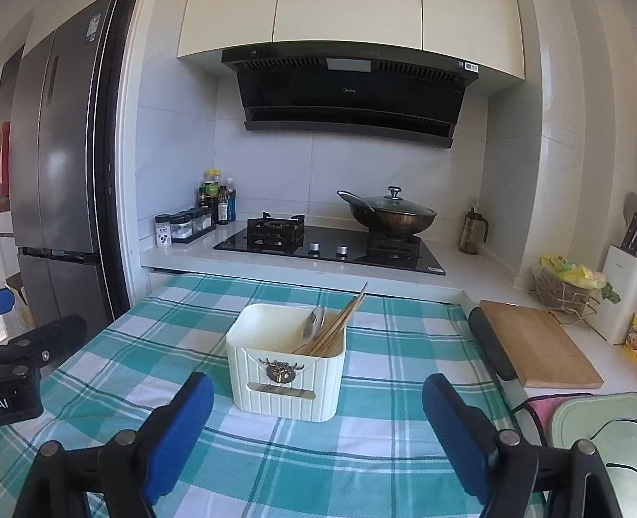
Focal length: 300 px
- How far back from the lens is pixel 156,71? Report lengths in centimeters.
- 77cm.
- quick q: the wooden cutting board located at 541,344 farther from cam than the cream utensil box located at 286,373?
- Yes.
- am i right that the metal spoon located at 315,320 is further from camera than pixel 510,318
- No.
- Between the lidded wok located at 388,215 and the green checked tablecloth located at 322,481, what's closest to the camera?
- The green checked tablecloth.
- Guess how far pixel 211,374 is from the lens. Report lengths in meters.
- 0.47m.
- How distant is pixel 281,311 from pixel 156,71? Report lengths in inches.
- 37in.
